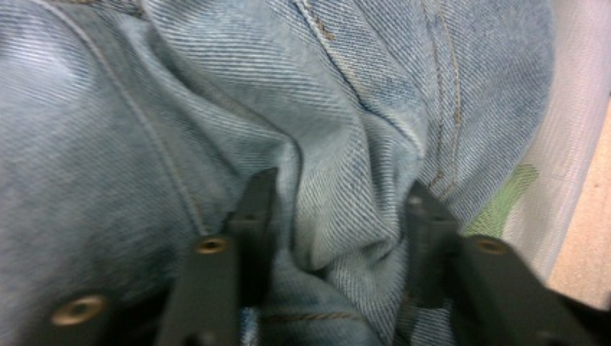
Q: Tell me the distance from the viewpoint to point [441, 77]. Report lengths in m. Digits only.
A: 0.091
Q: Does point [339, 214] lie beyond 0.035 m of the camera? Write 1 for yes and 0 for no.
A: 1
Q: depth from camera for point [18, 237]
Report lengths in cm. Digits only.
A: 7.0
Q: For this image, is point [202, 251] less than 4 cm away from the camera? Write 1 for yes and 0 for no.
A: 0
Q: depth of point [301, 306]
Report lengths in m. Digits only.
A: 0.076
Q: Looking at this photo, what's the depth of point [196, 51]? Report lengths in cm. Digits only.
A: 8.0
